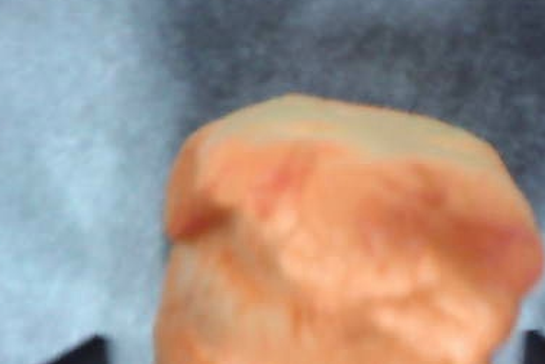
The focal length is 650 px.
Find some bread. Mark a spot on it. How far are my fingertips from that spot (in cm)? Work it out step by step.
Where the fingertips would meet: at (318, 353), depth ≈ 12.3 cm
Bread: at (345, 331), depth ≈ 8.6 cm
Forward = object depth − fingertip depth = 8.6 − 12.3 = -3.7 cm
Right of the fingertips ≈ 0.3 cm
Down from the fingertips ≈ -1.2 cm
Distance = √(forward² + right² + down²) = √((-3.7)² + 0.3² + (-1.2)²) = 3.9 cm
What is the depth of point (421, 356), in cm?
8.7
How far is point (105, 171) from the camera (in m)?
0.133
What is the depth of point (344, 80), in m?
0.119
